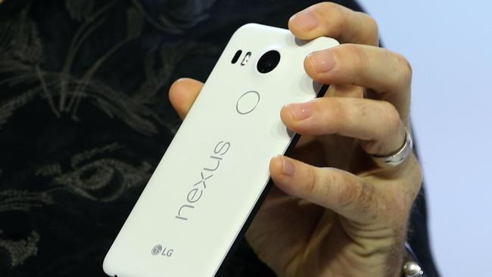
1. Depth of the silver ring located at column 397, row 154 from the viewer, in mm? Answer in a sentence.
The distance between the lens and the silver ring located at column 397, row 154 is 445mm.
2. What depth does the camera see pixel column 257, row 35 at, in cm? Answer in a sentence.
Relative to the camera, pixel column 257, row 35 sits at a depth of 46.7cm.
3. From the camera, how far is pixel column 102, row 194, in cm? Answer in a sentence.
Pixel column 102, row 194 appears at a camera distance of 53.7cm.
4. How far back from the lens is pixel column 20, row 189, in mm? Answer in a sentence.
Looking through the camera, pixel column 20, row 189 is about 529mm away.
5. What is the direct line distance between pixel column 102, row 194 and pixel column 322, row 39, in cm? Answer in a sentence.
The straight-line distance between pixel column 102, row 194 and pixel column 322, row 39 is 17.9cm.
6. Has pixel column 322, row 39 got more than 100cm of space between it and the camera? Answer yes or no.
No
